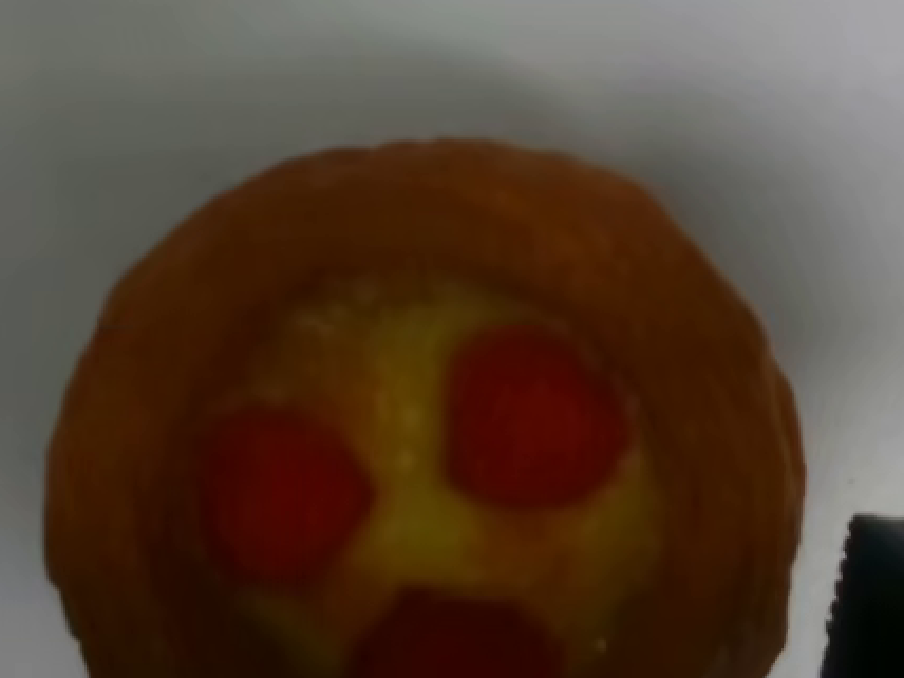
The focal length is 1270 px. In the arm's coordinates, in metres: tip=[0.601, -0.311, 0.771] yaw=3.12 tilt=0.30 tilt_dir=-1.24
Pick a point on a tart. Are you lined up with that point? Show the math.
Tart: pixel (421, 472)
Going straight down, the gripper lands at: (414, 625)
Error right in the image ≈ 0.001 m
Error up in the image ≈ 0.015 m
Image right, in the arm's axes = (cos(yaw), sin(yaw)) = (cos(3.12), sin(3.12)) = (-1.000, 0.022)
Image up, in the arm's axes = (-sin(yaw), cos(yaw)) = (-0.022, -1.000)
Move = error right * image right + error up * image up = 0.001 * (-1.000, 0.022) + 0.015 * (-0.022, -1.000) = (-0.001, -0.015) m
Target = tip + move = (0.601, -0.311) + (-0.001, -0.015) = (0.600, -0.326) m
Distance to move = sqrt((-0.001)^2 + (-0.015)^2) = 0.015 m
Lined up (within 0.02 m)? 0.015 < 0.02, so yes
